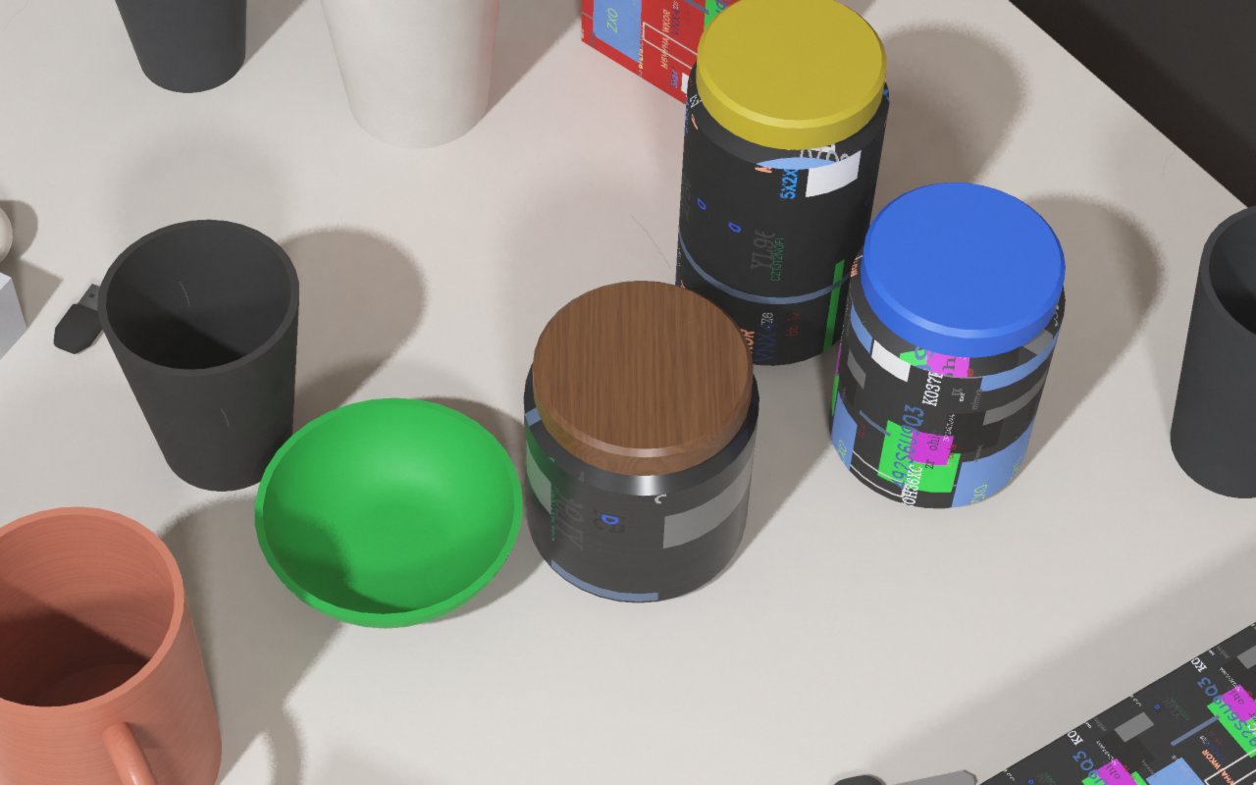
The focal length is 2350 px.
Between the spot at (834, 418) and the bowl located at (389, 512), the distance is 0.171 m.
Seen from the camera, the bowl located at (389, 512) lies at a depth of 0.874 m.
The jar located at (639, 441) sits 0.783 m from the camera.
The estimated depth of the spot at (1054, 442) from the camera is 0.904 m.
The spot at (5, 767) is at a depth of 0.756 m.
